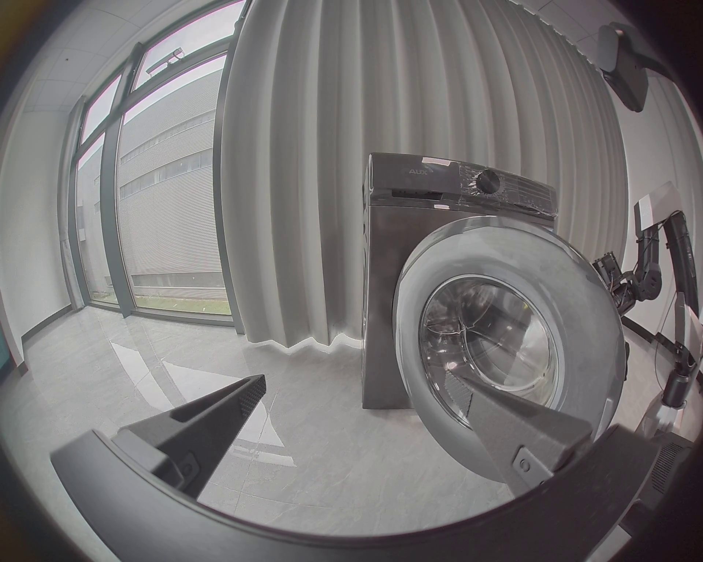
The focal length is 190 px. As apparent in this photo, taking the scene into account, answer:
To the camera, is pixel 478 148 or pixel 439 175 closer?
pixel 439 175

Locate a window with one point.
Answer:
[162, 182]

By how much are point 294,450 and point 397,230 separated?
0.736 meters

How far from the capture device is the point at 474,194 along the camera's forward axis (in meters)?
0.380

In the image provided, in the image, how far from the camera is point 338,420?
598 mm

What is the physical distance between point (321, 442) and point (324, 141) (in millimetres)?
1143

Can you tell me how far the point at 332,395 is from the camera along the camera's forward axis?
0.709 m

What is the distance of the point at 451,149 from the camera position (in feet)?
2.329

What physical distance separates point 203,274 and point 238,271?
1.938 ft

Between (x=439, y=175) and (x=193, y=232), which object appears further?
(x=193, y=232)

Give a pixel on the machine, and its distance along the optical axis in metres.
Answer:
(452,215), 0.408 metres

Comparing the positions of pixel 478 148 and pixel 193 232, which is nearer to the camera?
pixel 478 148

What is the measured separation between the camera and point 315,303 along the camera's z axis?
93.5 cm

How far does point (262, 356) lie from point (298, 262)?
546mm

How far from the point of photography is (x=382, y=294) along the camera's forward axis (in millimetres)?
483

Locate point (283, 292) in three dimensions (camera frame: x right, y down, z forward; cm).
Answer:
(-32.6, 5.8, 88.4)

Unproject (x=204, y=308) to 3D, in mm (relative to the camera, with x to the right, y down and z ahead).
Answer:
(-1151, 227, 1264)

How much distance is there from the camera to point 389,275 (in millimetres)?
465

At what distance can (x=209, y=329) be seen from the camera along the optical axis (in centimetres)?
112.2
